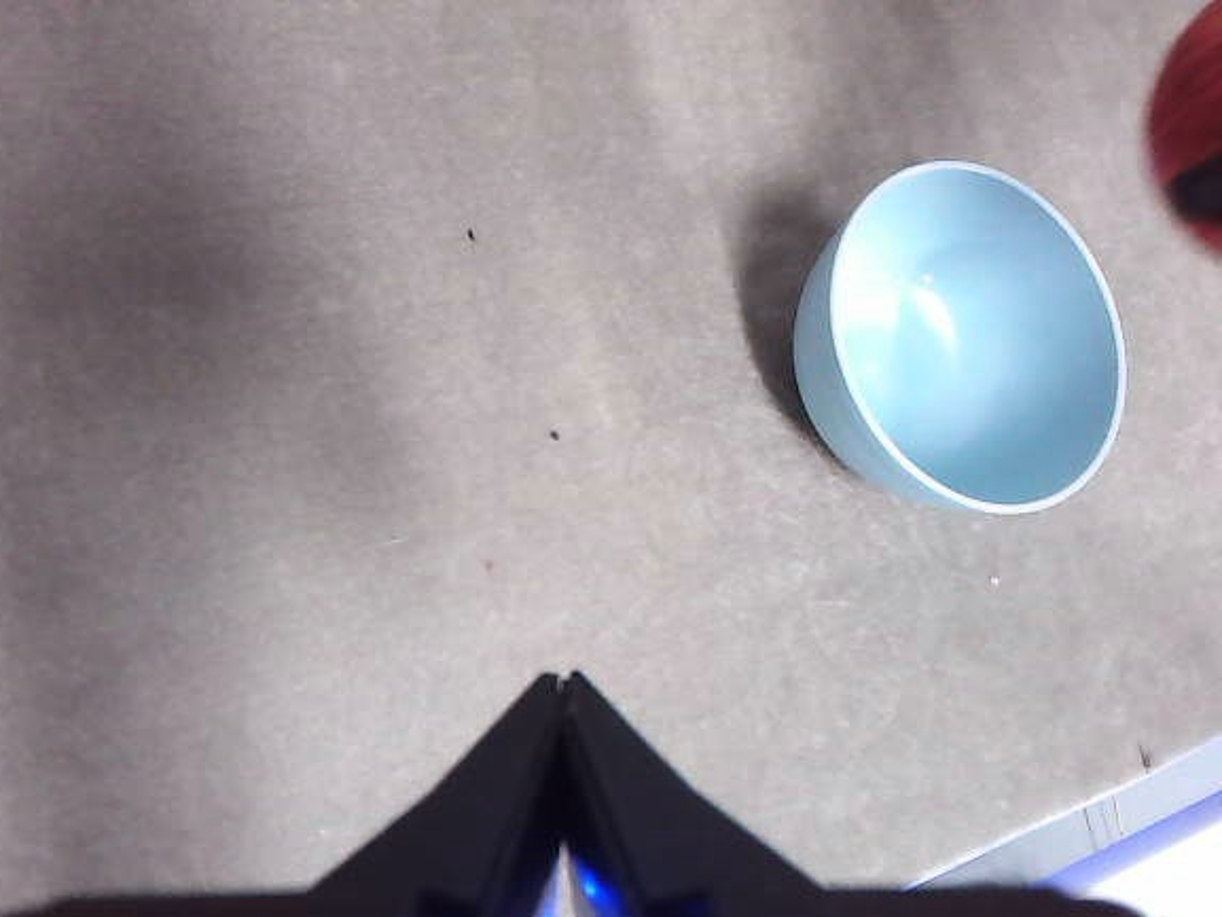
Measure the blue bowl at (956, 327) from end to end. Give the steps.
True span ~ 11.7 cm
Opposite edges: (805, 284), (1123, 390)
Span in pixels = sqrt((1123 - 805)**2 + (390 - 284)**2) = 335 px
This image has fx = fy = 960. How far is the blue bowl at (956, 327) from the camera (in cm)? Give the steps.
Distance from the camera = focal length * true span / span in pixels = 960 * 11.7 / 335 = 33.5 cm
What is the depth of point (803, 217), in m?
0.371
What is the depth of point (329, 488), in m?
0.293
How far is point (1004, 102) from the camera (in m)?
0.417
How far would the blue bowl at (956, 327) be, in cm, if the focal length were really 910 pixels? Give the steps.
Distance from the camera = focal length * true span / span in pixels = 910 * 11.7 / 335 = 31.8 cm
